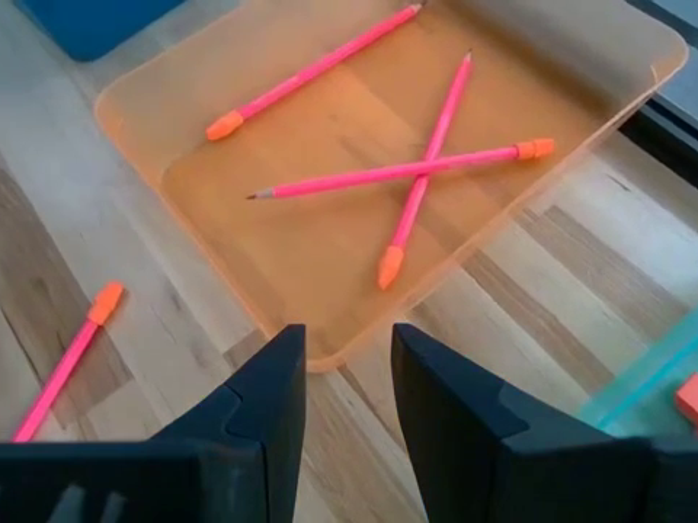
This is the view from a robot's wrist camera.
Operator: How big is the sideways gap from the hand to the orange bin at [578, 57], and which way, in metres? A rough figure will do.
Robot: Probably 0.15 m to the right.
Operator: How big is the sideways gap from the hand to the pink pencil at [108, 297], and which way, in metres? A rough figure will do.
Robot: Probably 0.12 m to the left.
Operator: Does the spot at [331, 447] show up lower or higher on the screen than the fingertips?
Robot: In the image, the spot at [331, 447] appears lower than the fingertips.
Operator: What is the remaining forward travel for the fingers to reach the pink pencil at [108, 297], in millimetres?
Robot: Roughly 145 mm.
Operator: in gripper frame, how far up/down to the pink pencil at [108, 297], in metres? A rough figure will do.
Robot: Shift 0.06 m down.
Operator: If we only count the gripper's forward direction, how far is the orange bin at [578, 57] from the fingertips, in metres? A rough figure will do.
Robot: The orange bin at [578, 57]: 0.22 m.
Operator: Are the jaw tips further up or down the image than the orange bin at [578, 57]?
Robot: The jaw tips are further down in the image.
